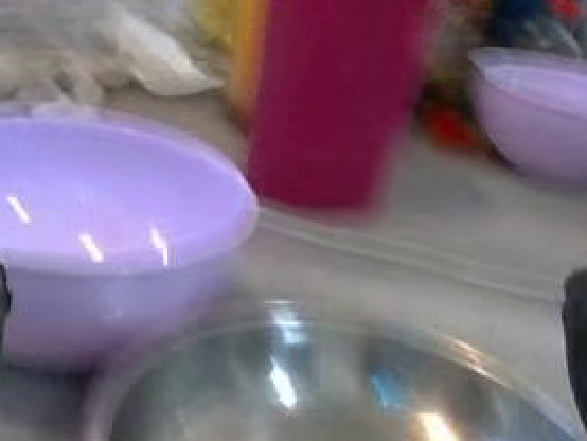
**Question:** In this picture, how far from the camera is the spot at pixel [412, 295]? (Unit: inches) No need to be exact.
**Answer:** Its depth is about 16in.

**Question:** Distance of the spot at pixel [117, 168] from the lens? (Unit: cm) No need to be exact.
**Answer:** About 36cm from the camera.

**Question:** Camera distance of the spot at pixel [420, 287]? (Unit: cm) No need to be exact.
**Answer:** Around 42cm.

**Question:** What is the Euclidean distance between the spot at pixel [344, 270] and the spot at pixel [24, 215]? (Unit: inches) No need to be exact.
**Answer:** That's roughly 6in.

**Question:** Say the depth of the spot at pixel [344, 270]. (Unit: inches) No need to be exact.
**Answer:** Approximately 17in.

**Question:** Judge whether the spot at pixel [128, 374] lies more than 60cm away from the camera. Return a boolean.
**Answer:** False

